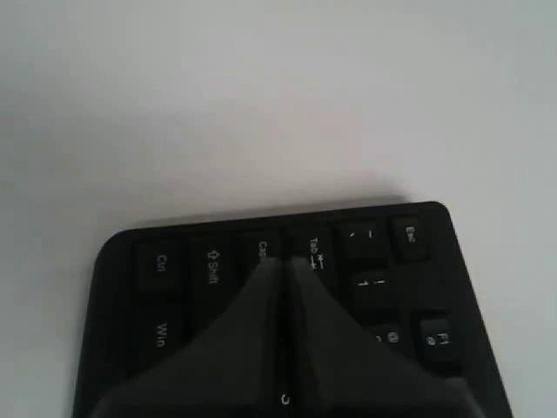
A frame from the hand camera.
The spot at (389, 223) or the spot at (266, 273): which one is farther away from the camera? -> the spot at (389, 223)
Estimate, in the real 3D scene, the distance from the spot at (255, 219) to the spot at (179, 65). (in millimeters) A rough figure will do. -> about 90 mm
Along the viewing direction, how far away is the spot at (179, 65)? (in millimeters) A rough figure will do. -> about 206 mm
